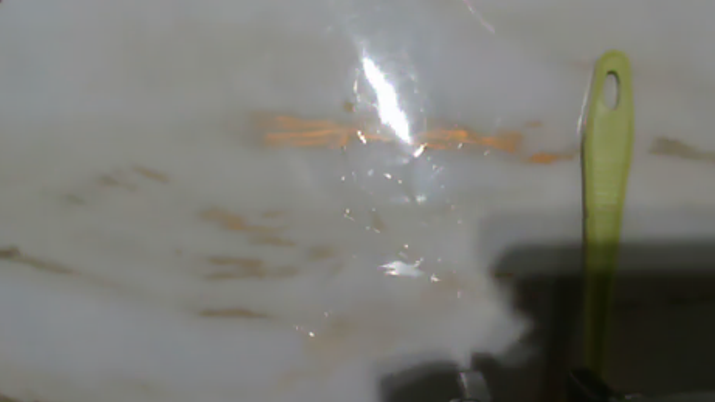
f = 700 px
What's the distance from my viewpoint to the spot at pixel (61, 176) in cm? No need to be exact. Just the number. 28
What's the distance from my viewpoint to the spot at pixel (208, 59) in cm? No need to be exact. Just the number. 27
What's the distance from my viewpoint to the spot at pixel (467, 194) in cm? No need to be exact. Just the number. 27
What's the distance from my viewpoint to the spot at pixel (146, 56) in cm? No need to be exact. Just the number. 28
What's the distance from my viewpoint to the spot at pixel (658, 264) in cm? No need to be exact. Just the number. 26
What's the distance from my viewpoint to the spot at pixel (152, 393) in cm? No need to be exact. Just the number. 28
